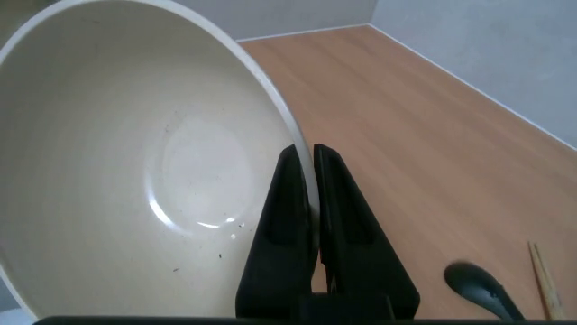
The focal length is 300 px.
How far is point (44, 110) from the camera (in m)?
0.137
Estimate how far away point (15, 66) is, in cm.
11.7
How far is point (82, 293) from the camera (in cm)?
14.2
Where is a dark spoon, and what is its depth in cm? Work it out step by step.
Position in the image: (482, 287)
Edges: (477, 305), (494, 279)
Span in pixels = √((494 − 477)² + (305 − 279)²) = 31 px
Actual span ≈ 3.1 cm
Depth = focal length × actual span / span in pixels = 300 × 3.1 / 31 = 30.0 cm
